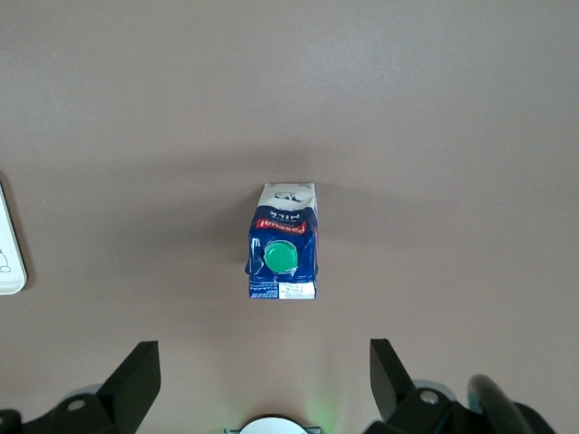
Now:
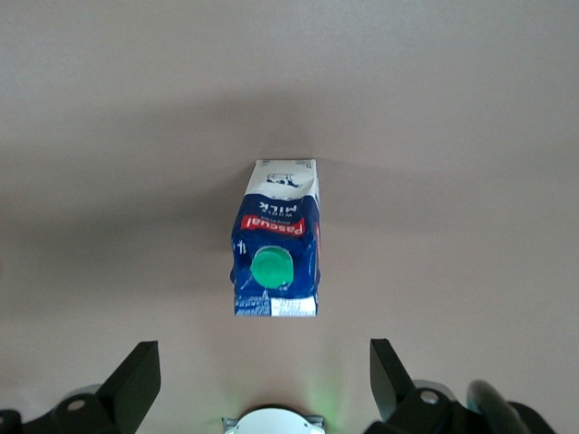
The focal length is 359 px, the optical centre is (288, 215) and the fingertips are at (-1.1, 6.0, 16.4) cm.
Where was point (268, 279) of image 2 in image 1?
[278, 265]
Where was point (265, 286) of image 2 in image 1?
[275, 271]
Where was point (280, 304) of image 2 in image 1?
[286, 288]
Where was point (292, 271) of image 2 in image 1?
[296, 259]
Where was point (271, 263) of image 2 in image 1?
[279, 253]
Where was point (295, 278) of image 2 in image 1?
[299, 265]
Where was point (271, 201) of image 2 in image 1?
[279, 211]
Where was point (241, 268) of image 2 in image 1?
[255, 258]
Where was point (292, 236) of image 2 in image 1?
[296, 234]
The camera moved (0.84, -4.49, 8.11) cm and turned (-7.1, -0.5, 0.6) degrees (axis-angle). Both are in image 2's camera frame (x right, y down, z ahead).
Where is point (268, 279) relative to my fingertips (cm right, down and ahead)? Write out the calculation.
In image 1: (278, 265)
Lens distortion: small
With the camera's turn undone = (278, 265) rotated by (7.1, 0.5, -0.6) degrees = (282, 220)
Shift in y = 220 − 279 = -59 px
Pixels from centre = 220 − 215 = 5 px
Depth = (focal length × move down − pixels from centre × move ahead) / shift = (359 × (-4.49) − 5 × 8.11) / (-59) = (-1611.91 − 40.55) / (-59) = -1652.46 / (-59) = 28.0 cm
Right of the camera = (x − centre x) × depth / focal length = (268 − 288) × 28.0 / 359 = -1.6 cm
Down from the camera = (y − centre y) × depth / focal length = (279 − 215) × 28.0 / 359 = 5.0 cm
Offset = (right, down, depth) − fingertips = (-1.6, 5.0, 28.0) − (-1.1, 6.0, 16.4) = (-0.5, -1.0, 11.6) cm
Between the fingers? no
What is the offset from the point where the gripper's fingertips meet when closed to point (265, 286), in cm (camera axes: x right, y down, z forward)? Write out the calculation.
In image 1: (275, 271)
Lens distortion: small
With the camera's turn undone = (275, 271) rotated by (7.1, 0.5, -0.6) degrees = (279, 226)
Shift in y = 226 − 286 = -60 px
Pixels from centre = 226 − 215 = 11 px
Depth = (focal length × move down − pixels from centre × move ahead) / shift = (359 × (-4.49) − 11 × 8.11) / (-60) = (-1611.91 − 89.21) / (-60) = -1701.12 / (-60) = 28.4 cm
Right of the camera = (x − centre x) × depth / focal length = (265 − 288) × 28.4 / 359 = -1.8 cm
Down from the camera = (y − centre y) × depth / focal length = (286 − 215) × 28.4 / 359 = 5.6 cm
Offset = (right, down, depth) − fingertips = (-1.8, 5.6, 28.4) − (-1.1, 6.0, 16.4) = (-0.7, -0.4, 12.0) cm
Between the fingers? no
